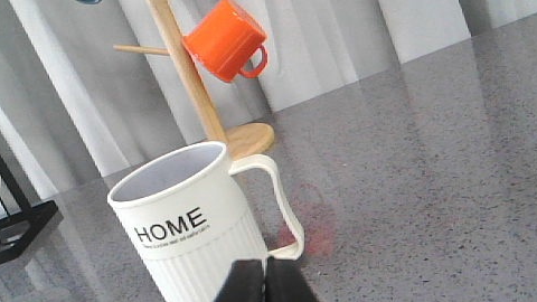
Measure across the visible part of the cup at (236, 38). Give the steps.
Actual size ≈ 7.6 cm
Opposite edges: (208, 69), (255, 20)
Size in the image = √((255 - 208)² + (69 - 20)²) = 68 px
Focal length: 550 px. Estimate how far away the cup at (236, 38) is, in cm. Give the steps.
Depth = focal length × actual size / size in the image = 550 × 7.6 / 68 = 61.5 cm
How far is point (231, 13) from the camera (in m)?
0.591
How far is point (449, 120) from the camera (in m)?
0.504
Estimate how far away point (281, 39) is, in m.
0.717
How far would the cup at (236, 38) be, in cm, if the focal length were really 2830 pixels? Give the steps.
Depth = focal length × actual size / size in the image = 2830 × 7.6 / 68 = 316.3 cm
